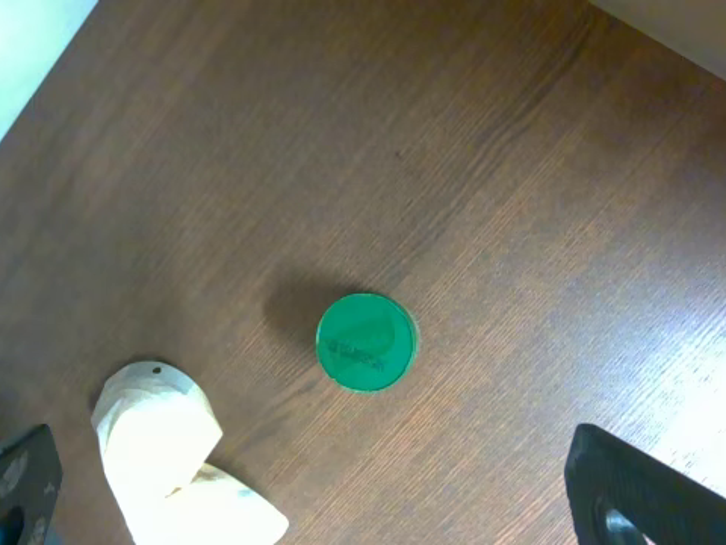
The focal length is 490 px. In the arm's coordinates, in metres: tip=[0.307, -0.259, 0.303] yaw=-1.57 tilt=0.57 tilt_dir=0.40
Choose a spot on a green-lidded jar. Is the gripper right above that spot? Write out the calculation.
Green-lidded jar: pixel (368, 333)
Where the gripper would land: (405, 357)
Offset right in the image ≈ -0.024 m
Offset up in the image ≈ 0.015 m
Image right, in the arm's axes = (cos(yaw), sin(yaw)) = (cos(-1.57), sin(-1.57)) = (0.001, -1.000)
Image up, in the arm's axes = (-sin(yaw), cos(yaw)) = (1.000, 0.001)
Move = offset right * image right + offset up * image up = -0.024 * (0.001, -1.000) + 0.015 * (1.000, 0.001) = (0.015, 0.024) m
Target = tip + move = (0.307, -0.259) + (0.015, 0.024) = (0.322, -0.235) m
Length of the move = sqrt(0.015^2 + 0.024^2) = 0.028 m
Lined up (within 0.02 m)? 0.028 >= 0.02, so no
